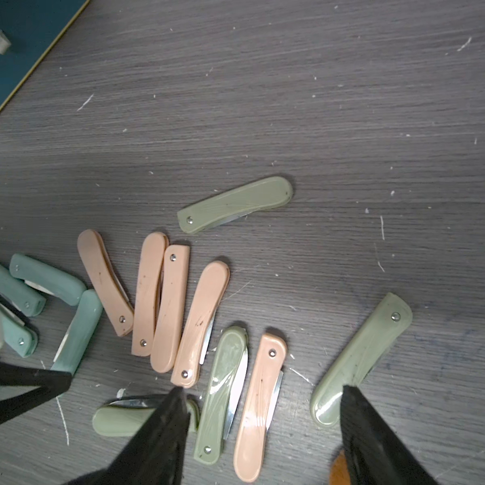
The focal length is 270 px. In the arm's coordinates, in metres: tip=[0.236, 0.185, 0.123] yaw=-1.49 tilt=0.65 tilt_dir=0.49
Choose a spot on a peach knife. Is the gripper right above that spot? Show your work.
Peach knife: at (259, 403)
Spot straight below the gripper: (317, 336)
Error right in the picture ~ -0.042 m
Error up in the picture ~ -0.048 m
Picture right, in the arm's axes = (cos(yaw), sin(yaw)) = (cos(-1.49), sin(-1.49)) = (0.081, -0.997)
Picture up, in the arm's axes = (-sin(yaw), cos(yaw)) = (0.997, 0.081)
Move = error right * picture right + error up * picture up = -0.042 * (0.081, -0.997) + (-0.048) * (0.997, 0.081) = (-0.051, 0.038) m
New position = tip + move = (0.236, 0.185) + (-0.051, 0.038) = (0.185, 0.223) m
Length of the move = sqrt((-0.051)**2 + 0.038**2) = 0.064 m
Lined up (within 0.02 m)? 0.064 >= 0.02, so no
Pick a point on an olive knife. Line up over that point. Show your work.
Olive knife: at (224, 390)
Spot straight below the gripper: (317, 336)
Error right in the picture ~ -0.073 m
Error up in the picture ~ -0.042 m
Picture right, in the arm's axes = (cos(yaw), sin(yaw)) = (cos(-1.49), sin(-1.49)) = (0.081, -0.997)
Picture up, in the arm's axes = (-sin(yaw), cos(yaw)) = (0.997, 0.081)
Move = error right * picture right + error up * picture up = -0.073 * (0.081, -0.997) + (-0.042) * (0.997, 0.081) = (-0.048, 0.069) m
New position = tip + move = (0.236, 0.185) + (-0.048, 0.069) = (0.188, 0.254) m
Length of the move = sqrt((-0.048)**2 + 0.069**2) = 0.084 m
Already lined up (within 0.02 m)? 0.084 >= 0.02, so no
